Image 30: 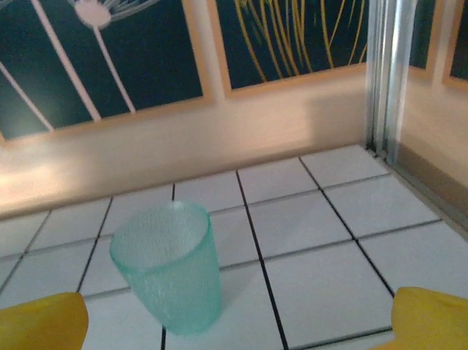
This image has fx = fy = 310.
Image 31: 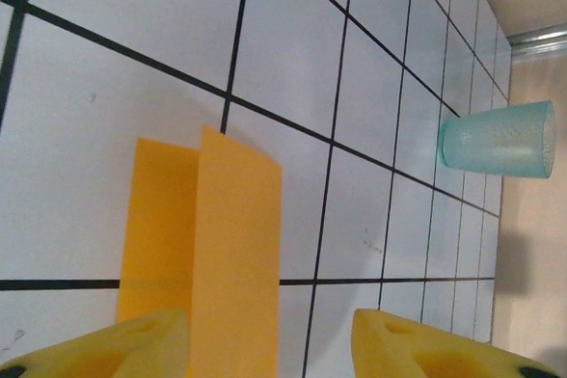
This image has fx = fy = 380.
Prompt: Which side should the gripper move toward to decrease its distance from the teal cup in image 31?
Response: right

